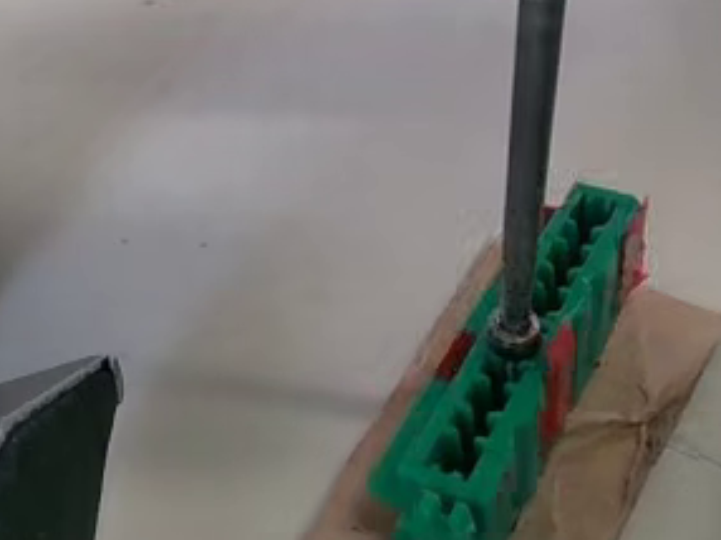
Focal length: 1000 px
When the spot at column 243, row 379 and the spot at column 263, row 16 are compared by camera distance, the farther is the spot at column 263, row 16.
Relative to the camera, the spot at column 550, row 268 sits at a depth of 100mm.
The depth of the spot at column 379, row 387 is 110mm.
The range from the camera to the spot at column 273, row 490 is 101mm.
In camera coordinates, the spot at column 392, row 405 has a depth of 106mm.
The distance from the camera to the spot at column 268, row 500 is 100mm.
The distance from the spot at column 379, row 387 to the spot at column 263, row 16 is 79mm.
